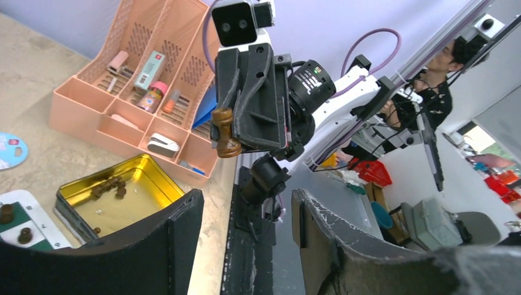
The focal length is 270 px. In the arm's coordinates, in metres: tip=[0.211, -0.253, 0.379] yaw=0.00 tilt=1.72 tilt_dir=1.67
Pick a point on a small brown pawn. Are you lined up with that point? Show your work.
Small brown pawn: at (26, 235)
Going straight down, the gripper lands: below the picture
Offset right in the picture ~ -0.166 m
Offset up in the picture ~ 0.116 m
Picture right, in the arm's axes = (cos(yaw), sin(yaw)) = (cos(0.00), sin(0.00)) = (1.000, 0.000)
Picture up, in the arm's axes = (-sin(yaw), cos(yaw)) = (0.000, 1.000)
Move = offset right * picture right + offset up * picture up = -0.166 * (1.000, 0.000) + 0.116 * (0.000, 1.000) = (-0.166, 0.116) m
New position = tip + move = (0.211, -0.253) + (-0.166, 0.116) = (0.045, -0.137) m
Length of the move = sqrt((-0.166)**2 + 0.116**2) = 0.203 m
Lined up (within 0.02 m)? 0.203 >= 0.02, so no
